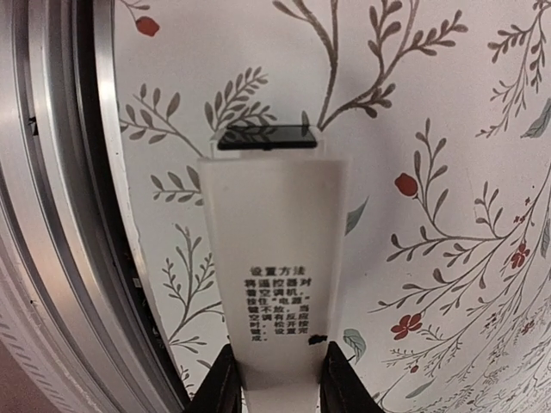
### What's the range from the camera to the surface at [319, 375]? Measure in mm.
83 millimetres

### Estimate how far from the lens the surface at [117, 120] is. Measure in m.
0.095 metres

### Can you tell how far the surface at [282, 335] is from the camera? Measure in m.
0.072 metres

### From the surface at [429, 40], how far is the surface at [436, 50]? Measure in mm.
5 millimetres

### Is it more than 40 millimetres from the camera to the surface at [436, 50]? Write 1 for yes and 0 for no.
1

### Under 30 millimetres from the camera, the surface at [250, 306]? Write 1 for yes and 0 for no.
0

